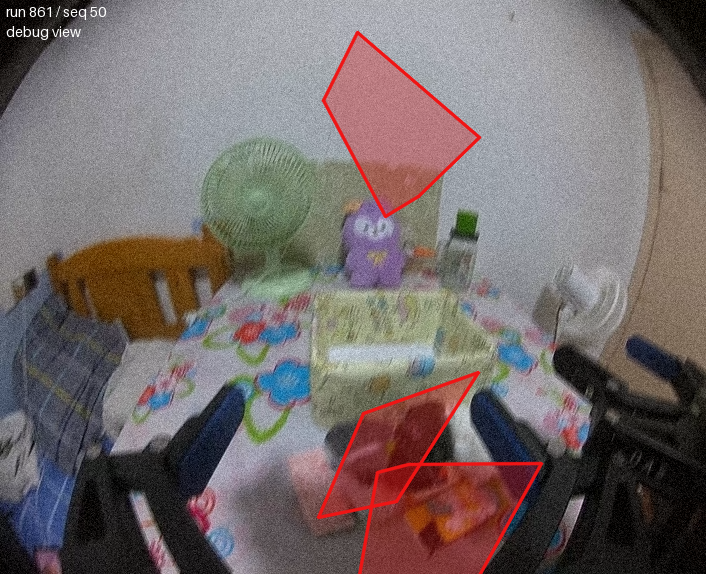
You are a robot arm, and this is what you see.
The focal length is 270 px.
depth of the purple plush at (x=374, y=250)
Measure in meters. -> It's 0.590 meters away.
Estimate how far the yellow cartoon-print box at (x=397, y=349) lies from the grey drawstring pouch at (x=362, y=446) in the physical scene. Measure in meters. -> roughly 0.207 meters
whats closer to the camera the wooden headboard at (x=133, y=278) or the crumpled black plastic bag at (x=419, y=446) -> The crumpled black plastic bag.
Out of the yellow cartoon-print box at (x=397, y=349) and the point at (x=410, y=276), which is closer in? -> The yellow cartoon-print box at (x=397, y=349) is in front.
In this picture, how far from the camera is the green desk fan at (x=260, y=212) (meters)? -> Around 0.432 meters.
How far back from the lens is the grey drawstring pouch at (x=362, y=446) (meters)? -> Close to 0.211 meters.
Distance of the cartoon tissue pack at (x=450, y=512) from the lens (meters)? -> Somewhere near 0.173 meters.
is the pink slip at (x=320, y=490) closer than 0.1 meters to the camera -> no
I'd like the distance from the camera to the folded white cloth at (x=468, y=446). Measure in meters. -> The depth is 0.210 meters.
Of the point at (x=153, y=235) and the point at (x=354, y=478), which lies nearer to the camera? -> The point at (x=354, y=478), I think.
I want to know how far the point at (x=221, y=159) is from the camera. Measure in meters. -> Looks like 0.378 meters.
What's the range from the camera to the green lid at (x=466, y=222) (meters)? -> Its depth is about 0.563 meters.
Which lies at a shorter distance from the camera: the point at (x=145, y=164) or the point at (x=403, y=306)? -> That would be the point at (x=403, y=306).
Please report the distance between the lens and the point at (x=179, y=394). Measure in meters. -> That's 0.303 meters.
